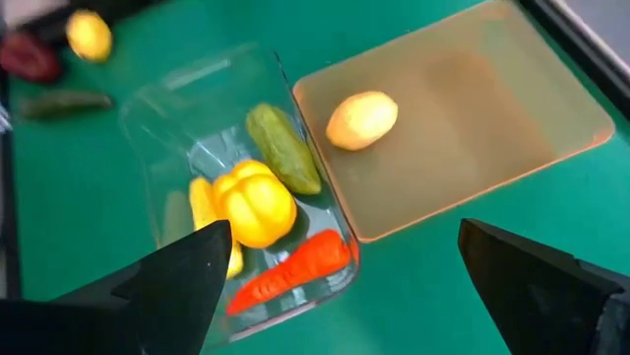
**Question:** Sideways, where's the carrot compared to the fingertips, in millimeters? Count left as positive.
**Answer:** 37

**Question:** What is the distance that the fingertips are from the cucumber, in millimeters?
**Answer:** 235

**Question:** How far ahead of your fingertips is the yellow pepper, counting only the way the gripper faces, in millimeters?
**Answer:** 166

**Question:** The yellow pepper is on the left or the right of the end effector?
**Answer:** left

